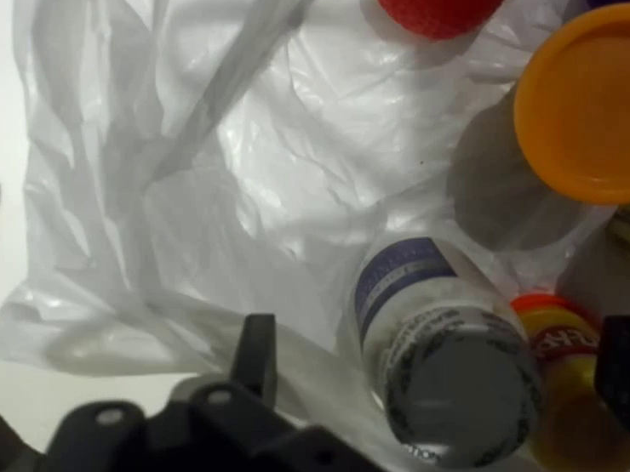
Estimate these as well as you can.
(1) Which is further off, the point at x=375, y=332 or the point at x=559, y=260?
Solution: The point at x=559, y=260
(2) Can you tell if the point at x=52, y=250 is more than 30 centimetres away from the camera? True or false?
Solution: False
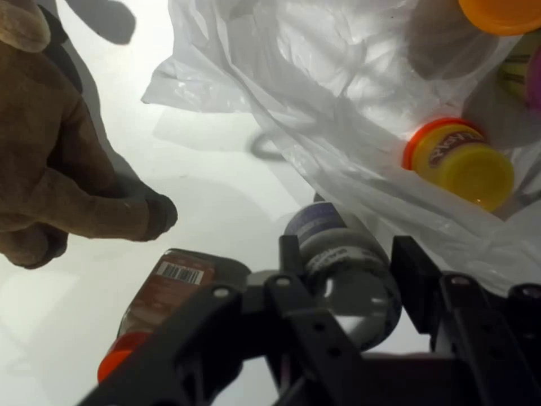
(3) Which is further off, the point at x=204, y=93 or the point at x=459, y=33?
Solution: The point at x=459, y=33
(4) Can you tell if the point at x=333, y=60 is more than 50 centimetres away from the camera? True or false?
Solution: False
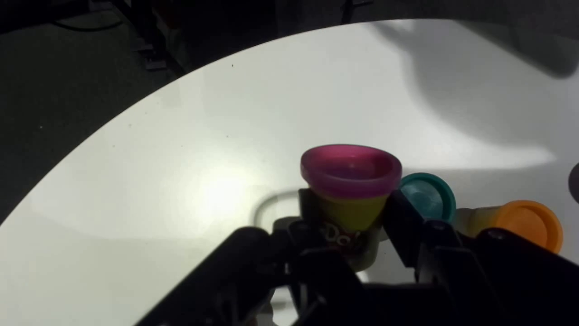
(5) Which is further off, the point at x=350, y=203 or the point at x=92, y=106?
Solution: The point at x=92, y=106
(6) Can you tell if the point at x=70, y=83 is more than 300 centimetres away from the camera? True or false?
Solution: False
